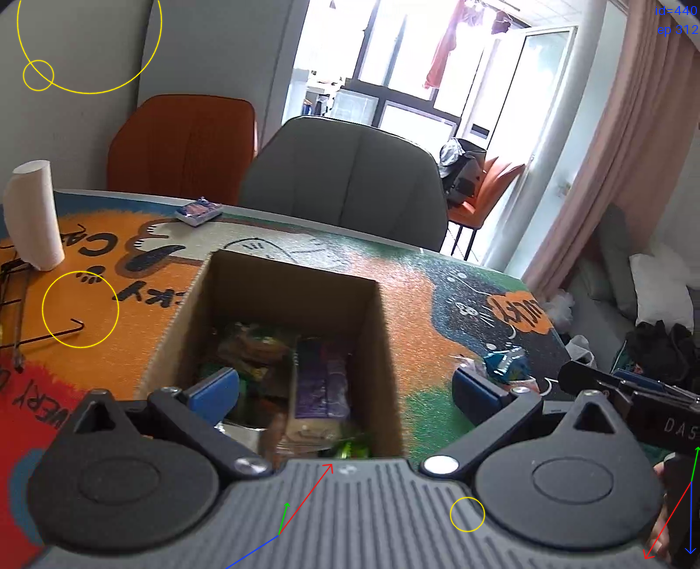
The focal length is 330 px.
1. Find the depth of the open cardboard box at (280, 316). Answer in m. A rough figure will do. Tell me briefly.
It's about 0.30 meters away.
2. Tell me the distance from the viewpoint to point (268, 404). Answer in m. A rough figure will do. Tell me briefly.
Around 0.24 meters.
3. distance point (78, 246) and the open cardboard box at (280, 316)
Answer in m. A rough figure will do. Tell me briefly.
It's about 0.35 meters.
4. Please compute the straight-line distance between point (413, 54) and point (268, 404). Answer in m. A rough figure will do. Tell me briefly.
Best guess: 3.25 meters.
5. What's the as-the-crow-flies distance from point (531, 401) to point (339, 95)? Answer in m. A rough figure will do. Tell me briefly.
3.23 meters
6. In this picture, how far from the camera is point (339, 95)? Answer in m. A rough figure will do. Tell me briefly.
It's 2.68 meters away.
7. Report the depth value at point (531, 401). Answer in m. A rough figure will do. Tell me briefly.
About 0.08 meters from the camera.
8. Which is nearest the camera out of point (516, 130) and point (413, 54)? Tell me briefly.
It's point (516, 130).
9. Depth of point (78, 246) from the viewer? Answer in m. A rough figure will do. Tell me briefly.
The camera is 0.36 meters from point (78, 246).
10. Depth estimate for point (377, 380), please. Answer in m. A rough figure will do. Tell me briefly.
I'd estimate 0.24 meters.
